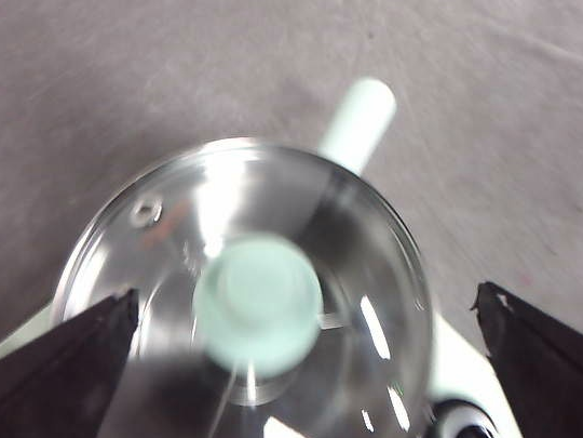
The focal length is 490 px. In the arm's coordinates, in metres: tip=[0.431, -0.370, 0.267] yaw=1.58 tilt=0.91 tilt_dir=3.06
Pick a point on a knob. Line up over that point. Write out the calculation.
Knob: at (258, 303)
Spot straight below the gripper: (292, 358)
Offset right in the image ≈ -0.013 m
Offset up in the image ≈ 0.014 m
Image right, in the arm's axes = (cos(yaw), sin(yaw)) = (cos(1.58), sin(1.58)) = (-0.009, 1.000)
Image up, in the arm's axes = (-sin(yaw), cos(yaw)) = (-1.000, -0.009)
Move = offset right * image right + offset up * image up = -0.013 * (-0.009, 1.000) + 0.014 * (-1.000, -0.009) = (-0.014, -0.013) m
New position = tip + move = (0.431, -0.370) + (-0.014, -0.013) = (0.417, -0.383) m
Length of the move = sqrt((-0.014)^2 + (-0.013)^2) = 0.019 m
Lined up before the move (within 0.02 m)? 0.019 < 0.02, so yes
